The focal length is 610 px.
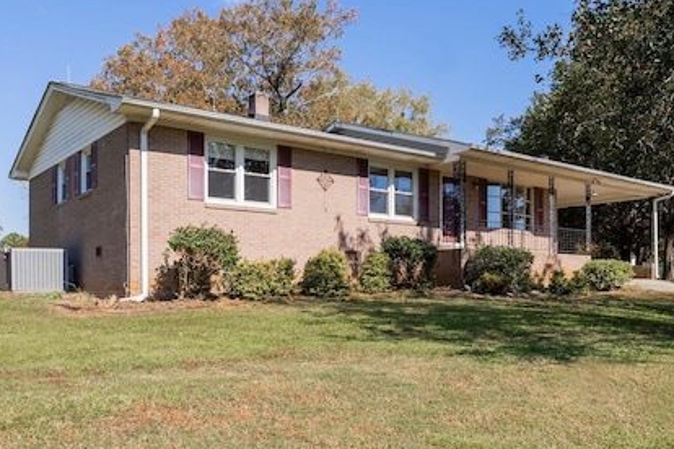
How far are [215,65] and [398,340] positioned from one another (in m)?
23.3

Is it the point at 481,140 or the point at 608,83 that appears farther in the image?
the point at 481,140

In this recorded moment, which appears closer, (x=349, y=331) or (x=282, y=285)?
(x=349, y=331)

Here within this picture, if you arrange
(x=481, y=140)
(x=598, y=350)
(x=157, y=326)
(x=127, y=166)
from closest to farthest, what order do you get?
(x=598, y=350)
(x=157, y=326)
(x=127, y=166)
(x=481, y=140)

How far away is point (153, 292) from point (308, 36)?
20.4 m

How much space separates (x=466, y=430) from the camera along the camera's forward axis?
3.94 m

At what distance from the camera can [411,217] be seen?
622 inches

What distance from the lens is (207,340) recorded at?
23.8 feet

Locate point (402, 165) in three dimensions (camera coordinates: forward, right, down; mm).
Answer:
(15689, 1687, -1525)

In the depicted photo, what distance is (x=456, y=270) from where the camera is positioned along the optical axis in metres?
15.6

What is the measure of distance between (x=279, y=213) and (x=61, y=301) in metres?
4.59

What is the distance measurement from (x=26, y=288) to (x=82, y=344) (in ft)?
22.8

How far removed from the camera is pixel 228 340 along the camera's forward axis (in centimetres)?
726

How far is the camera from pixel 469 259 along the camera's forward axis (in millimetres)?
15252

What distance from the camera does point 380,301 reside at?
39.3 ft

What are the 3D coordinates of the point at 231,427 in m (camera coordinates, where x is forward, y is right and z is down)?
(3.92, -0.67, 1.28)

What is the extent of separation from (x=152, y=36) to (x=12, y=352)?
78.9 feet

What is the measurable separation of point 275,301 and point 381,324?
10.8 feet

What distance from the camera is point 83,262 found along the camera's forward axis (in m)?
13.8

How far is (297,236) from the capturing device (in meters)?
13.5

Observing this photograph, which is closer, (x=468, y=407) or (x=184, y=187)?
(x=468, y=407)

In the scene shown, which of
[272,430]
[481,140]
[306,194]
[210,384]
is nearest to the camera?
[272,430]

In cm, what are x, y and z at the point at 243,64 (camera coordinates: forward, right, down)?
(2890, -444, -761)
